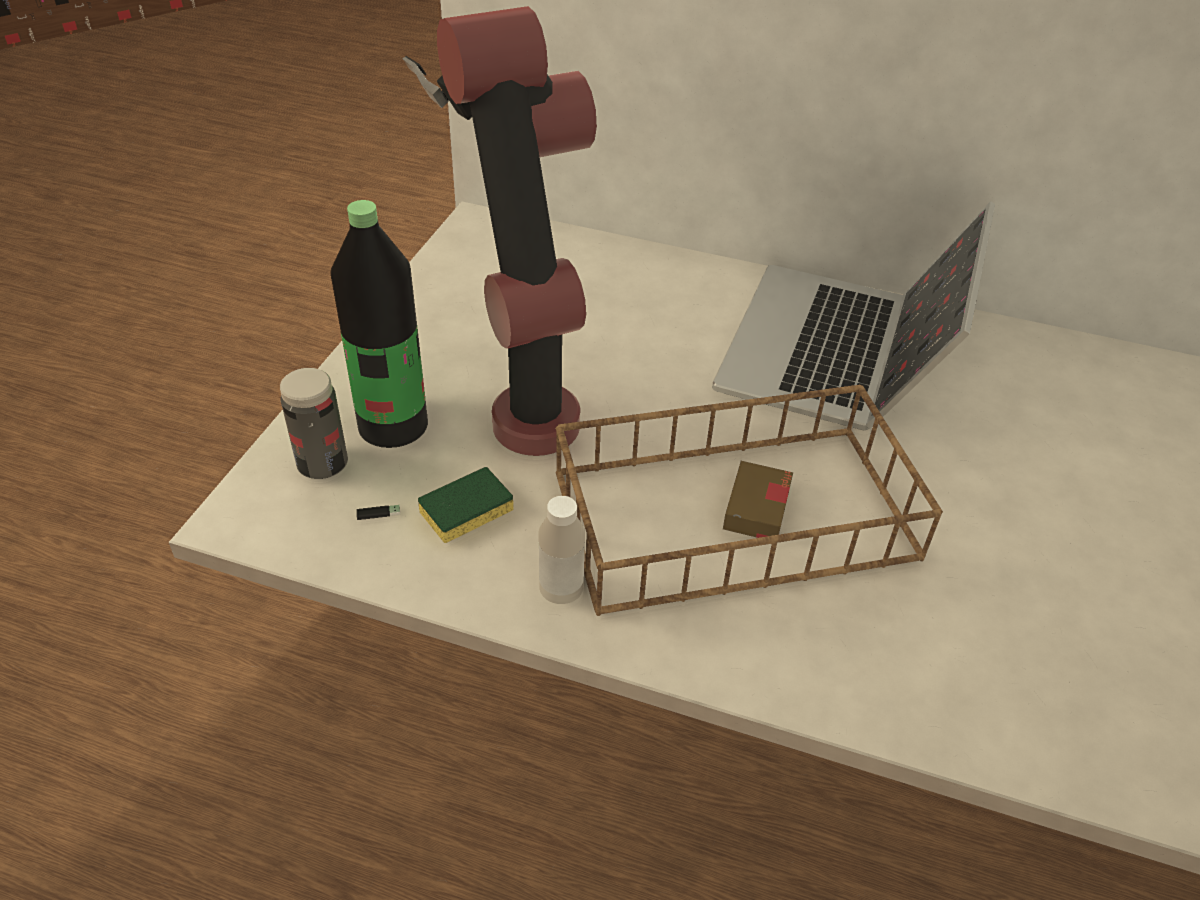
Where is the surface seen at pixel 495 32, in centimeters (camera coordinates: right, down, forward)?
(-10.5, -42.1, 103.5)

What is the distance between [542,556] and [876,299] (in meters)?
0.727

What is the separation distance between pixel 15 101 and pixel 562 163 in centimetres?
251.6

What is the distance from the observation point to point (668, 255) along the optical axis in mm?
1604

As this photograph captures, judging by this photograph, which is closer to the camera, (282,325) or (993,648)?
(993,648)

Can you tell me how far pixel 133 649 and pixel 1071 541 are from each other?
1.498 m

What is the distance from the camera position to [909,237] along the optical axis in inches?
58.47

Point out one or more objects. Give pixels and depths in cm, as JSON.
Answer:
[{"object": "laptop", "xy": [853, 333], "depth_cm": 145.2}, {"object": "USB stick", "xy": [377, 512], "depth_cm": 118.5}]

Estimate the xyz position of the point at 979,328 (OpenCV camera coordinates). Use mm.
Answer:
(551, -177, 1492)

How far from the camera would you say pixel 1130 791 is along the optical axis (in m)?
0.970

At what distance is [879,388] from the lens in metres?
1.352

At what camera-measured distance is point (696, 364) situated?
1411mm

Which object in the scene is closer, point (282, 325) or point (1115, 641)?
point (1115, 641)

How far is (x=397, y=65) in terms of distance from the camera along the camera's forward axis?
352.1cm

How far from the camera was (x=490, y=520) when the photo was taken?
1.186 metres

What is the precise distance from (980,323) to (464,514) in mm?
827

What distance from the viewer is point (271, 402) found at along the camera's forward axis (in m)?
2.254

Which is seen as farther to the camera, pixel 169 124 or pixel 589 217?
pixel 169 124
